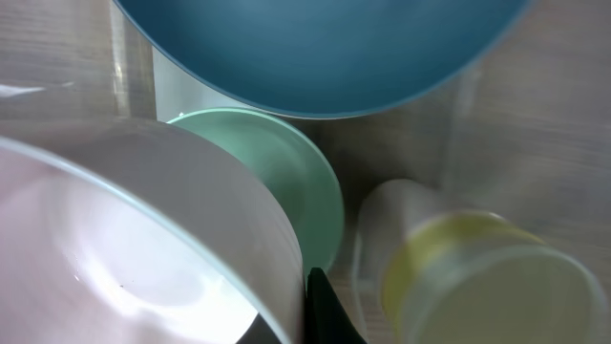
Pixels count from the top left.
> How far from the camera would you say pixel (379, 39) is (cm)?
18.1 cm from the camera.
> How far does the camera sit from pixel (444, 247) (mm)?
Estimated at 128 mm.
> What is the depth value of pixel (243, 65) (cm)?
Roughly 17.0 cm.
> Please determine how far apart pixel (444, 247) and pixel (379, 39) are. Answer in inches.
Straight line: 4.8 in.
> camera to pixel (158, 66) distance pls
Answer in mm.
It's roughly 198 mm from the lens.
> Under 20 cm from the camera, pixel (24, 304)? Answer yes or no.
Yes.
